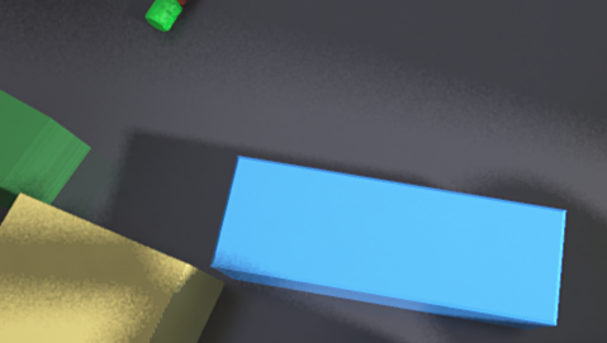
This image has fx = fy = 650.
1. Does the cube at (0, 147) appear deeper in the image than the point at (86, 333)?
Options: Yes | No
Yes
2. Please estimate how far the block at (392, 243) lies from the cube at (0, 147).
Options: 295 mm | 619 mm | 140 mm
140 mm
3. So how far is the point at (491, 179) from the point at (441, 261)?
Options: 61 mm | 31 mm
61 mm
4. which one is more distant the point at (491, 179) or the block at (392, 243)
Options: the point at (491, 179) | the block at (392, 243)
the point at (491, 179)
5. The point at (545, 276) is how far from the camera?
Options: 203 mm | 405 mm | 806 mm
203 mm
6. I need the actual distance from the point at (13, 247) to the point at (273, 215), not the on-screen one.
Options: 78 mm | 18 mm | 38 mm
78 mm
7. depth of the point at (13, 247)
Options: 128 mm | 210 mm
210 mm
